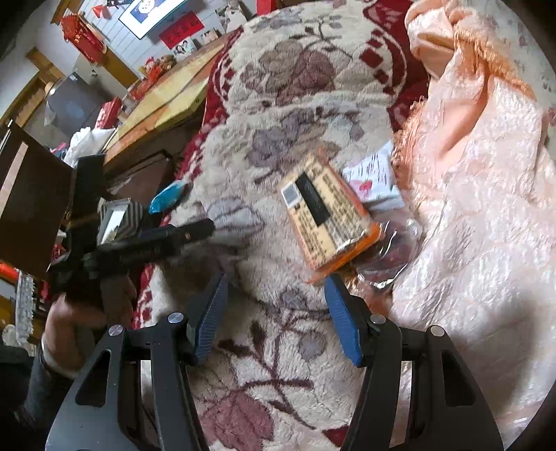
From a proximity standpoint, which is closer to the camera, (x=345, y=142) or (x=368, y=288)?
(x=368, y=288)

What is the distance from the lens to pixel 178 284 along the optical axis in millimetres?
234

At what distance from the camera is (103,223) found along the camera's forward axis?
1.353 feet

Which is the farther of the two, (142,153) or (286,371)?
(142,153)

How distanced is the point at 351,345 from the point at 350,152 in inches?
8.44

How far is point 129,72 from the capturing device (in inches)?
62.33

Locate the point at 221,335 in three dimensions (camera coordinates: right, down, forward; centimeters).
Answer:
(-5.3, 10.7, 18.6)

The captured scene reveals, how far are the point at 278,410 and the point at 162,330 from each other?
0.15 metres

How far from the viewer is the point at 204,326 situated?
0.08 m

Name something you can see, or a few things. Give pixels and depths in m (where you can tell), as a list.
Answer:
- orange snack pack [327, 215]: 0.158 m
- clear wrapper [393, 257]
- white packet [375, 177]: 0.161 m
- wooden table [167, 94]: 0.684 m
- flowered blanket [278, 347]: 0.164 m

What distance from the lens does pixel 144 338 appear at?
0.07 metres

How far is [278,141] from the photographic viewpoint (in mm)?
270

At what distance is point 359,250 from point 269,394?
145mm

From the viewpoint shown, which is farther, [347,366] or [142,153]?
[142,153]

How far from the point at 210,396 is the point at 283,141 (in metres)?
0.32

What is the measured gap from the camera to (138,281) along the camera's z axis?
29.4 cm

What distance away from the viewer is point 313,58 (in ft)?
0.87

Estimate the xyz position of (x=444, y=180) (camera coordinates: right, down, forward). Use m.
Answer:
(0.132, -0.036, 0.125)
